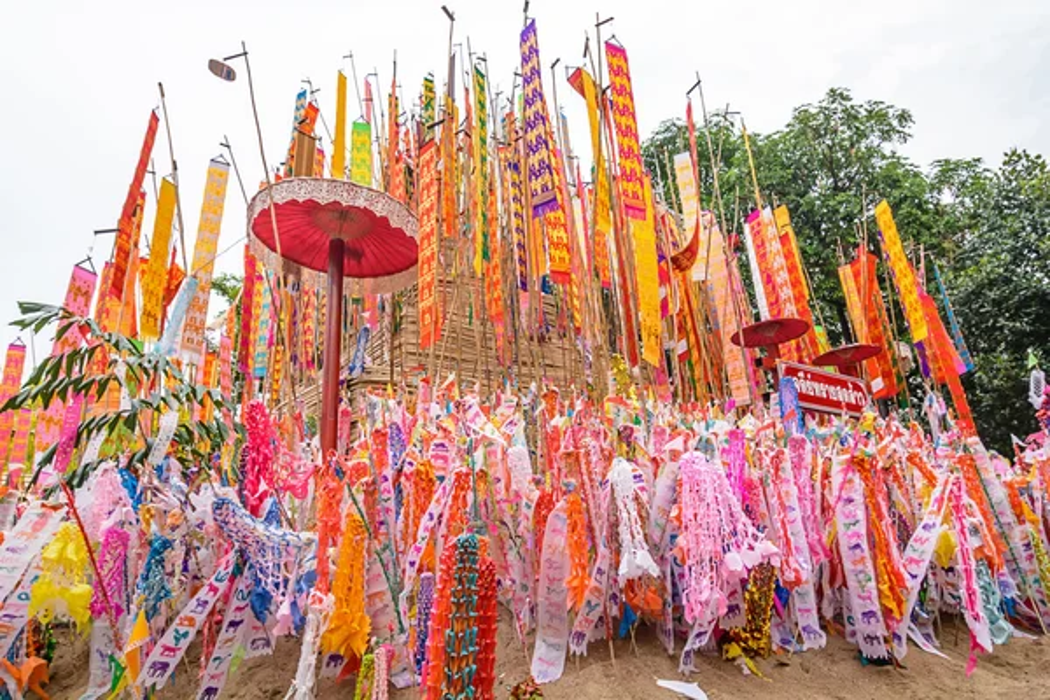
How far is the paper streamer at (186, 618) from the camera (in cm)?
129.9
